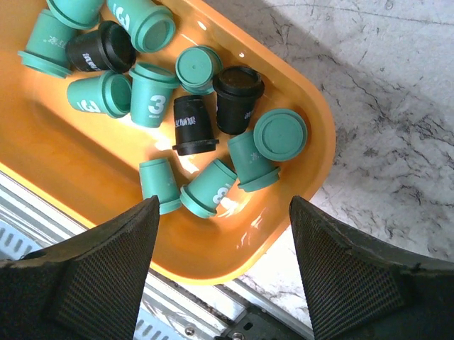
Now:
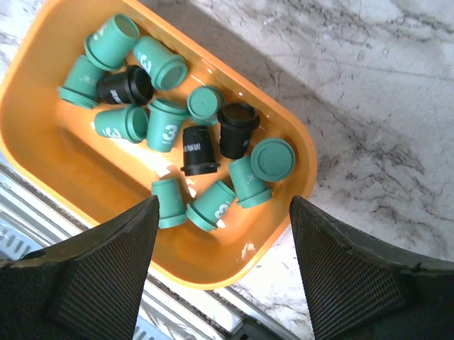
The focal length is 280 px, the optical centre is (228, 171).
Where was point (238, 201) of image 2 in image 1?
[240, 183]
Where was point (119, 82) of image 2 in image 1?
[91, 43]
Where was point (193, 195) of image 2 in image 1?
[188, 176]
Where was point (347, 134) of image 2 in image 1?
[369, 103]
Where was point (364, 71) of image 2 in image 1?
[393, 22]
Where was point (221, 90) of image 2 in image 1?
[217, 50]
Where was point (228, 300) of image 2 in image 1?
[230, 288]
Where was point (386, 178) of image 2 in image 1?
[412, 154]
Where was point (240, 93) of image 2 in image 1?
[241, 54]
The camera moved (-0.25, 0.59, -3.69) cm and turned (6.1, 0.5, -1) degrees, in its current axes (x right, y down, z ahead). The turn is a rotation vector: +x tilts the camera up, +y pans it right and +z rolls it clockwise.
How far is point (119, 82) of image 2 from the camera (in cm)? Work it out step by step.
In image 1: (91, 43)
Lens distortion: small
Without the rotation = (91, 43) rotated by (-6.1, -0.5, 1) degrees = (96, 75)
Disparity in x = 96 - 119 = -23 px
Pixels from centre = 96 - 228 = -132 px
Depth = (focal length * move right - pixels from centre * move ahead) / disparity = (280 * (-0.25) - (-132) * (-3.69)) / (-23) = (-70 - 487.08) / (-23) = -557.08 / (-23) = 24.2 cm
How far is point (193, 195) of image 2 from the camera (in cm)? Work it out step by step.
In image 1: (188, 176)
Lens distortion: small
Without the rotation = (188, 176) rotated by (-6.1, -0.5, 1) degrees = (185, 205)
Disparity in y = 205 - 195 = 10 px
Pixels from centre = 205 - 171 = 34 px
Depth = (focal length * move down - pixels from centre * move ahead) / disparity = (280 * 0.59 - 34 * (-3.69)) / 10 = (165.2 - (-125.46)) / 10 = 290.66 / 10 = 29.1 cm
